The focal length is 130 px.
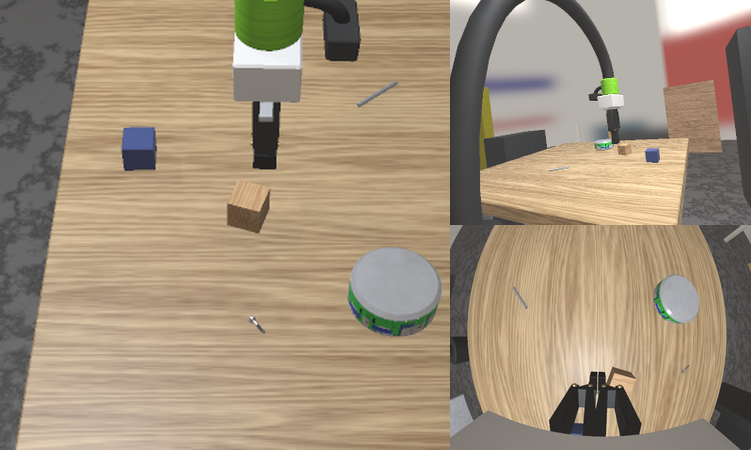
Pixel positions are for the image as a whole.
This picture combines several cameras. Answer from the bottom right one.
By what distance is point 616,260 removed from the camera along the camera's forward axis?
0.663 feet

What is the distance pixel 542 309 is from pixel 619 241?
7.91 inches

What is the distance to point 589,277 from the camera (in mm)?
204

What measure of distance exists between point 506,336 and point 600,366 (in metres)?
0.198

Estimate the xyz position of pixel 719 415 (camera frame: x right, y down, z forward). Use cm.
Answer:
(185.2, 121.6, 104.9)

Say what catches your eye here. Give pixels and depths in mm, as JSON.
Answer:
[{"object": "cube", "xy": [622, 379], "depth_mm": 173}, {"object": "bolt", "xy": [683, 371], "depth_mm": 200}, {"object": "can", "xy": [676, 299], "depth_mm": 168}]

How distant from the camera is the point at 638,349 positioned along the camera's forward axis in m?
0.206

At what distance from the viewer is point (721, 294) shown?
200 millimetres

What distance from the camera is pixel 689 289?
167 mm

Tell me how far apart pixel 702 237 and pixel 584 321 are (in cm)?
41.7

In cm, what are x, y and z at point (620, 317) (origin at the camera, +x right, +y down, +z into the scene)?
(3.2, -3.3, 20.5)

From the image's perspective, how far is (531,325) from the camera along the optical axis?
207 mm

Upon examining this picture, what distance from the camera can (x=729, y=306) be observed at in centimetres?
100.5

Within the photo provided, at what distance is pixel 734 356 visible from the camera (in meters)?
1.022

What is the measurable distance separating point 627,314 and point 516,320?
0.691 feet
